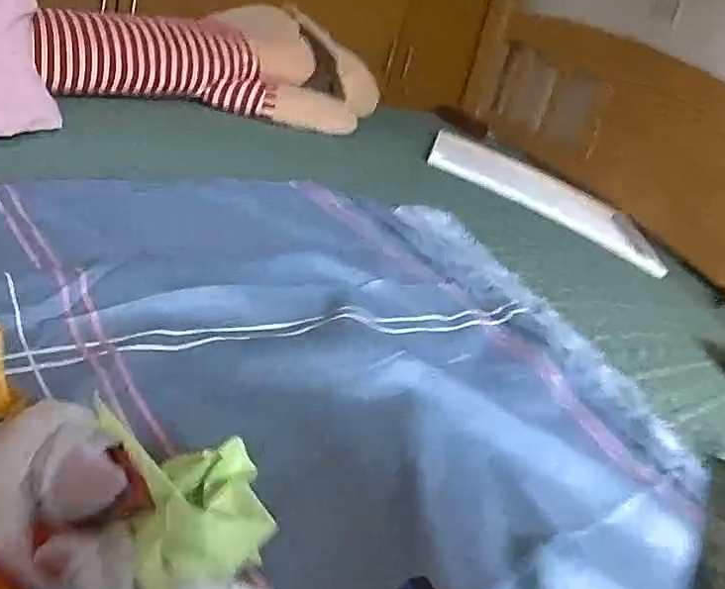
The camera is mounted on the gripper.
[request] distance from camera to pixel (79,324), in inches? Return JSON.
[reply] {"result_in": 12.7}
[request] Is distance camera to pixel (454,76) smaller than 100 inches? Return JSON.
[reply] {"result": true}
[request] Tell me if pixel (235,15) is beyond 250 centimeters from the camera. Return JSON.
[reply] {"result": false}
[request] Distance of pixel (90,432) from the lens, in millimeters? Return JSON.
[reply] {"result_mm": 185}
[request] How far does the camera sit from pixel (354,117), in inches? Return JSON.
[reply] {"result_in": 42.5}
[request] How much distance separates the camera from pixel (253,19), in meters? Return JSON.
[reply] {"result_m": 1.056}
